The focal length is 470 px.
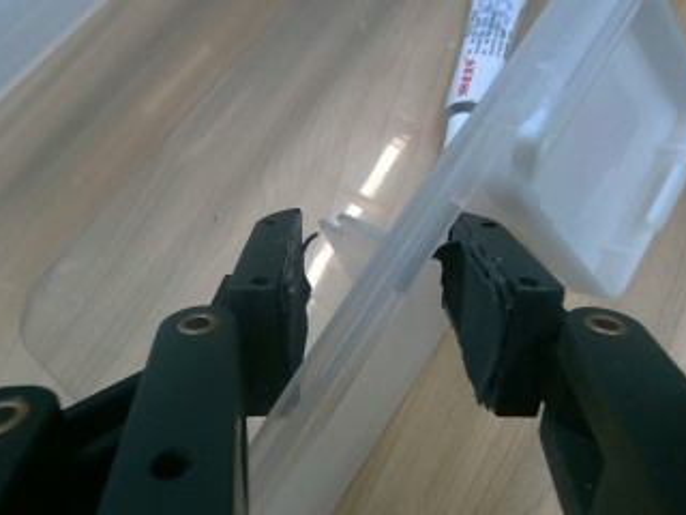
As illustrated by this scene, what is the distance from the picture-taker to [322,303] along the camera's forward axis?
0.191 meters

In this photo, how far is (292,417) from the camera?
0.262 feet

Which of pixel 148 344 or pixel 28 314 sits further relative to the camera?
pixel 28 314

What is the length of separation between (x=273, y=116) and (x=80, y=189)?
4.38 inches

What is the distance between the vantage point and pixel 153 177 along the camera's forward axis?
0.241 meters

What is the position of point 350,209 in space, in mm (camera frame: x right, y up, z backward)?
(3, 21, -207)

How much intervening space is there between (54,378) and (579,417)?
21.3 cm

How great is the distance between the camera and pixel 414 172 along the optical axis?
208 mm

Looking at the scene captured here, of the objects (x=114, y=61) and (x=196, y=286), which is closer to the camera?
(x=196, y=286)

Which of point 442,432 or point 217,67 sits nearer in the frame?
point 442,432

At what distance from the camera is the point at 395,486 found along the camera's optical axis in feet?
0.511

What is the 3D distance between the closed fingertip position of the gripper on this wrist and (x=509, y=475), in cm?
9.0

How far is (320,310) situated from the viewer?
0.624 feet

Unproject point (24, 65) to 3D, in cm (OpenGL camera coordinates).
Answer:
(-20.9, 12.6, -30.2)

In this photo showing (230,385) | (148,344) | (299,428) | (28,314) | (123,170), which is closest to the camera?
(230,385)

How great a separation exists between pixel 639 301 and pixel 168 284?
0.191 meters

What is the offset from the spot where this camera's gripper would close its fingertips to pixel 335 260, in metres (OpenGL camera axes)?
(-0.013, 0.001, -0.087)

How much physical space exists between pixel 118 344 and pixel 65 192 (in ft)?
0.333

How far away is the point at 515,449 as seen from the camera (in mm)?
153

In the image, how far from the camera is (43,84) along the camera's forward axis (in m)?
0.296

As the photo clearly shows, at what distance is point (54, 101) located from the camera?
28.6cm

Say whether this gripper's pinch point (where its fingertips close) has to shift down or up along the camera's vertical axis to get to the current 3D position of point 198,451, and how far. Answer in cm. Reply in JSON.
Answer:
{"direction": "down", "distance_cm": 1.9}

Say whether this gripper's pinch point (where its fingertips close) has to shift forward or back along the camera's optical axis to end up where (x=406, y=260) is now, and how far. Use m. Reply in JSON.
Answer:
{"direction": "back", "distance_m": 0.024}

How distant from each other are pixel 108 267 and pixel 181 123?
87mm

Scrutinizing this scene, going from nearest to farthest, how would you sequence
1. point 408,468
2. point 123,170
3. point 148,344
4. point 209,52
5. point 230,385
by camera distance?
point 230,385, point 408,468, point 148,344, point 123,170, point 209,52

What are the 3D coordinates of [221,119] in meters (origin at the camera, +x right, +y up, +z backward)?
(-0.065, 0.074, -0.248)

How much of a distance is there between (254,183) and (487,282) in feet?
0.546
